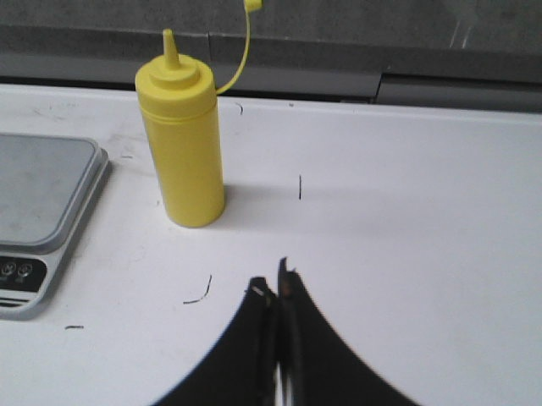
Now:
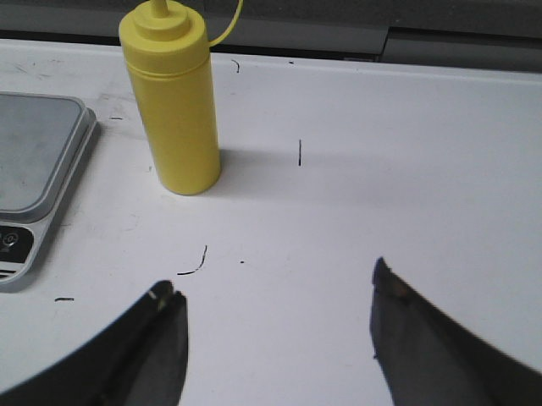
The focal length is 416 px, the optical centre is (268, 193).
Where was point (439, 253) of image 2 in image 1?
[433, 283]
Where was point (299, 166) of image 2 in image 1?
[299, 199]
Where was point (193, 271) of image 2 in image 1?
[198, 299]
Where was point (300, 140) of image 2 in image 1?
[300, 176]
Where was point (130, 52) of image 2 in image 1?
[145, 99]
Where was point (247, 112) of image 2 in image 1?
[250, 150]
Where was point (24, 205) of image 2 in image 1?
[39, 237]
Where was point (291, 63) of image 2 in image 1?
[291, 105]
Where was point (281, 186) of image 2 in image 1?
[282, 220]
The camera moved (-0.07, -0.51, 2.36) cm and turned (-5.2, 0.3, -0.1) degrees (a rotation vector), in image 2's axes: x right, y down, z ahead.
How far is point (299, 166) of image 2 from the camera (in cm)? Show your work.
Same point in image 1: (299, 199)
Lens distortion: small
Without the rotation = (299, 199) rotated by (5.2, -0.3, 0.1) degrees = (297, 161)
Disparity in y = 161 − 166 = -5 px, too small to triangulate
Depth by eye ≈ 43.8 cm
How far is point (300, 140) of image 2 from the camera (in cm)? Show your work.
Same point in image 1: (300, 176)
Lens distortion: small
Without the rotation = (300, 176) rotated by (5.2, -0.3, 0.1) degrees = (298, 138)
Disparity in x = 298 − 300 = -2 px, too small to triangulate
Depth by eye ≈ 46.0 cm
